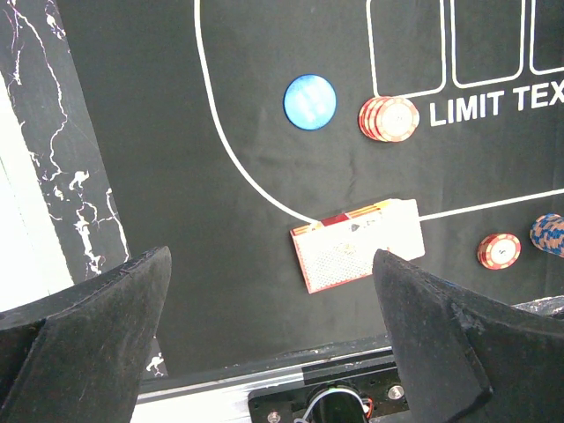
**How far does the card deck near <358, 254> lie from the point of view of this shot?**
Close to 34.5 cm.

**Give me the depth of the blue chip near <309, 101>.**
Its depth is about 31.8 cm.

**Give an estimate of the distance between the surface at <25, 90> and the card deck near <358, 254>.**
It's about 33.7 cm.

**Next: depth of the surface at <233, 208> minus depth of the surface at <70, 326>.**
Just about 26.3 cm.

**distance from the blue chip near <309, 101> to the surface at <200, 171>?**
Best guess: 12.1 cm.

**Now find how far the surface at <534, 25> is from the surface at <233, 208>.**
I get 33.6 cm.

